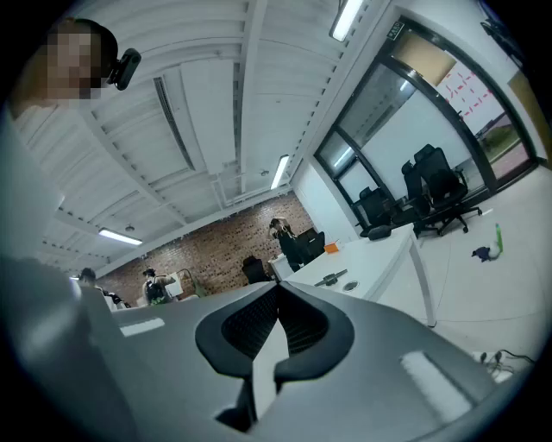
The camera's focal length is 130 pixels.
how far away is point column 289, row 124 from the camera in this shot 2.14 meters
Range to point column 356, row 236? 2.54 meters
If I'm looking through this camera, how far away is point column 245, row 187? 3.19 meters
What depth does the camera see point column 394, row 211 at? 1.75 meters
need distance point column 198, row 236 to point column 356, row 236 3.81 meters
